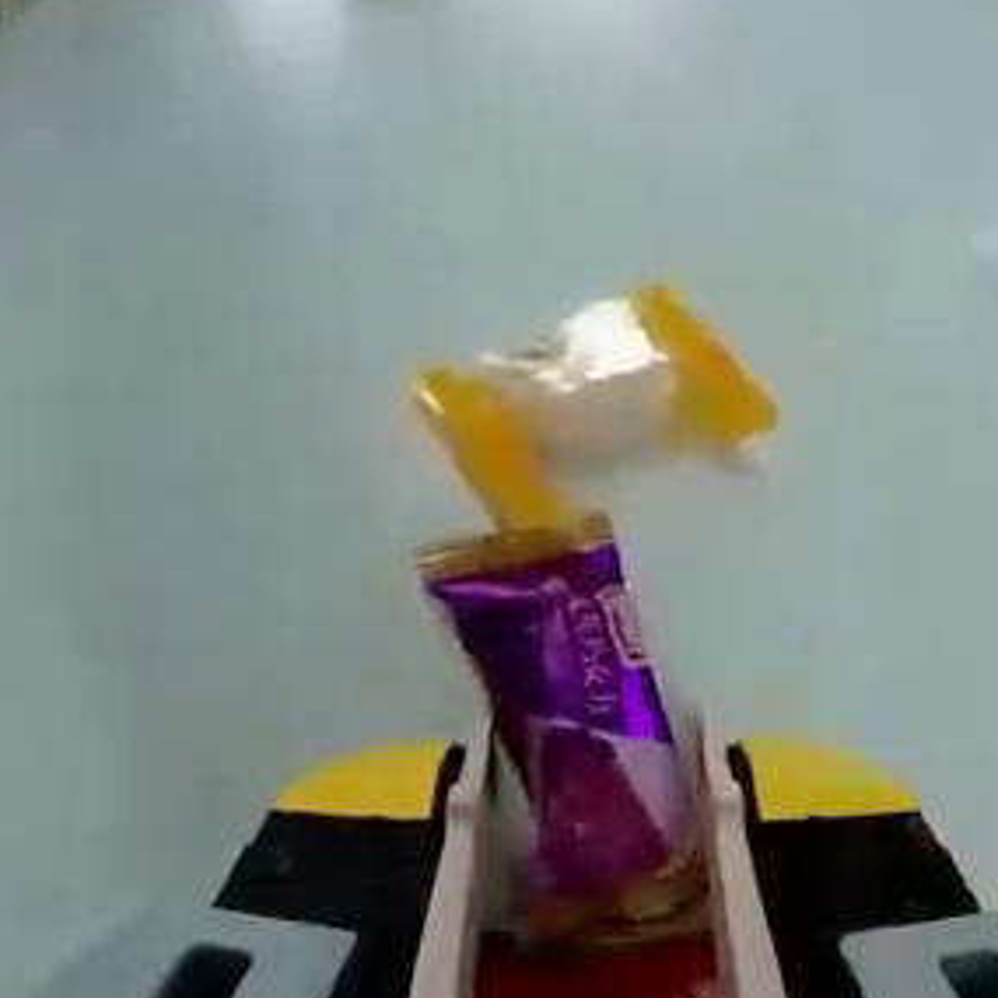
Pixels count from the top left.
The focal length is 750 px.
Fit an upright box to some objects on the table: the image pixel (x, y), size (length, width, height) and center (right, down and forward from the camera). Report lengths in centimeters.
1. yellow snack package: [635, 376]; [7.2, 4.4, 2.4]; [2.0, -2.1, 16.9] cm

